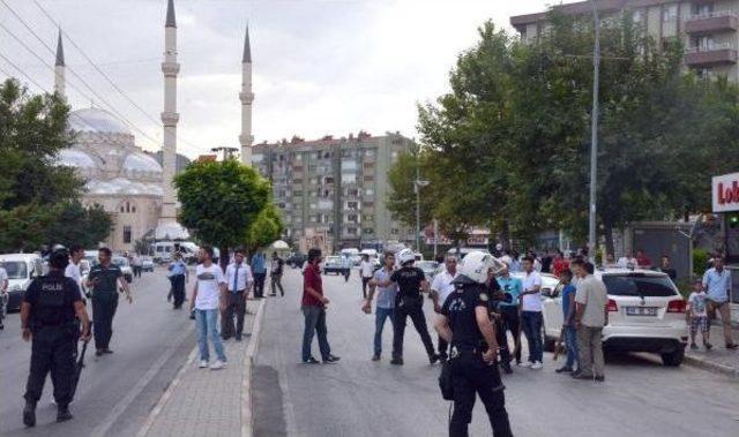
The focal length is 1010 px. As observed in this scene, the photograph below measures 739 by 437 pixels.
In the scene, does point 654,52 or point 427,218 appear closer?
point 654,52

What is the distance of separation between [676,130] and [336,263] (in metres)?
42.1

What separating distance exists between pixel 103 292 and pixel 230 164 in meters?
14.0

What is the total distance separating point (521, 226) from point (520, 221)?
242 cm

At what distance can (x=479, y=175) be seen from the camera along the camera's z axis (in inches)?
1849

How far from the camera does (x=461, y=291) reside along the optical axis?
294 inches

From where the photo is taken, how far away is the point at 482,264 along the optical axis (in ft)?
24.6

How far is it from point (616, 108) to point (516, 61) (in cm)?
414

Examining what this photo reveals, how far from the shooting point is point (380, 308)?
1630 centimetres

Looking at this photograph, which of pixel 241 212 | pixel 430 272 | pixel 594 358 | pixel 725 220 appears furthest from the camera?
pixel 430 272

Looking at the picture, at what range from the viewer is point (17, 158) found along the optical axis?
4431 cm

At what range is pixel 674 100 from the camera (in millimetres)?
30484

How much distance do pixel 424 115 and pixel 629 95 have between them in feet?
68.9

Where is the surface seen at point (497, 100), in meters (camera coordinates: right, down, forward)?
(6.14, -5.67, 48.47)

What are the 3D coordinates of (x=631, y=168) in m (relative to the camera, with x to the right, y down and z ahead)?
(7.93, -1.51, 30.55)

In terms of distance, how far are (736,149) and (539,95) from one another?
17.0m

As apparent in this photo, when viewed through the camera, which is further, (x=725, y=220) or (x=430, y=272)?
(x=430, y=272)

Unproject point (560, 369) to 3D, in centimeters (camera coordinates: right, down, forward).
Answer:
(288, 228, 1520)

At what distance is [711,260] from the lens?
793 inches

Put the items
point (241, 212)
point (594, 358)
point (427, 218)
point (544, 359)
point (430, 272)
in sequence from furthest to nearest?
point (427, 218), point (430, 272), point (241, 212), point (544, 359), point (594, 358)

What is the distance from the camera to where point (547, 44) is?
32.9 metres

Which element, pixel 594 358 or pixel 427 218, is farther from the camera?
pixel 427 218

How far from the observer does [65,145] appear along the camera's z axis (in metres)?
51.8
